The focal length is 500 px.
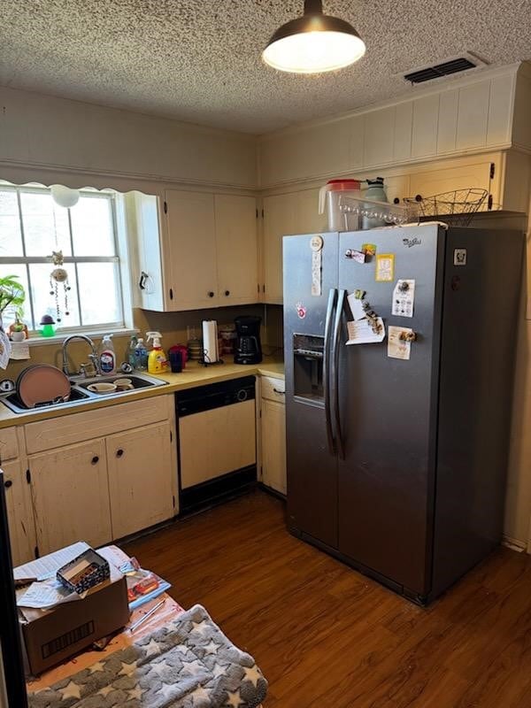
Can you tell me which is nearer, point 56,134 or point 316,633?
point 316,633

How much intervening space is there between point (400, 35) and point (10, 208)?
7.32 ft

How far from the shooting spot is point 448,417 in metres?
2.23

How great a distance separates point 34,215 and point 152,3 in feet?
5.40

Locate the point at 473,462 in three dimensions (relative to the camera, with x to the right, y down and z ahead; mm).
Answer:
(1031, 536, 2455)

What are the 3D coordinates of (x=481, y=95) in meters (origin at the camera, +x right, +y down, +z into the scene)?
(1.04, -1.24, 2.38)

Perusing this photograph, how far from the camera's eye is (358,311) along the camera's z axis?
2.33 meters

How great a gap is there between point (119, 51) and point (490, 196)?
1.80m

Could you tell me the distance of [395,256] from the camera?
216 centimetres

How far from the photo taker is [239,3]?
167 cm

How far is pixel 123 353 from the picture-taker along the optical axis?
10.9ft

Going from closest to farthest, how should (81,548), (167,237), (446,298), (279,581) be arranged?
(81,548) → (446,298) → (279,581) → (167,237)

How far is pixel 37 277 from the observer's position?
9.80ft

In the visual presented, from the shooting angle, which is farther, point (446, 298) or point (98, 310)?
point (98, 310)

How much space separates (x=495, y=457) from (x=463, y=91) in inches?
73.3

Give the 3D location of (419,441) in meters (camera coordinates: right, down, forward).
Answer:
(0.68, 0.39, 2.20)

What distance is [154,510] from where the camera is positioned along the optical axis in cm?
295

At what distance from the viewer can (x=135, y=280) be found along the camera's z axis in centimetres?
333

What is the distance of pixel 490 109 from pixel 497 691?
2.50 m

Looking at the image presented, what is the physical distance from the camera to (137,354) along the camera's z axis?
3.29 m

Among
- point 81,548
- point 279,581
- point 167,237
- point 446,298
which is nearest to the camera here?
point 81,548

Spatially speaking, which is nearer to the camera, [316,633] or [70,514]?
[316,633]

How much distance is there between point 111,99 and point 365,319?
6.00ft
